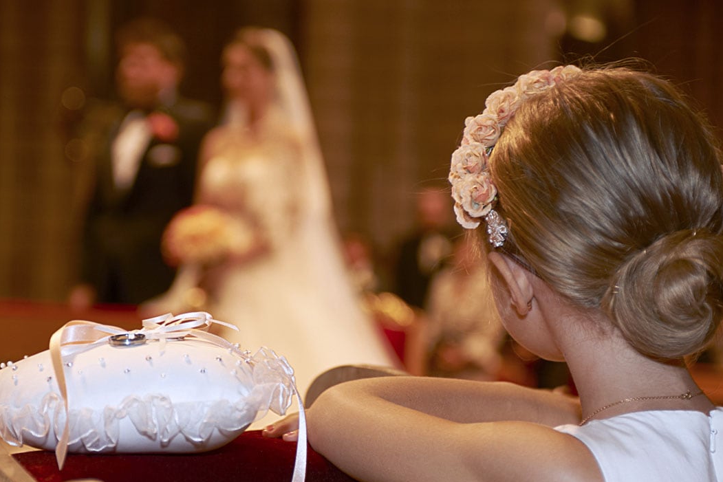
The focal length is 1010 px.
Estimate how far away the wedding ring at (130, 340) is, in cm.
131.8
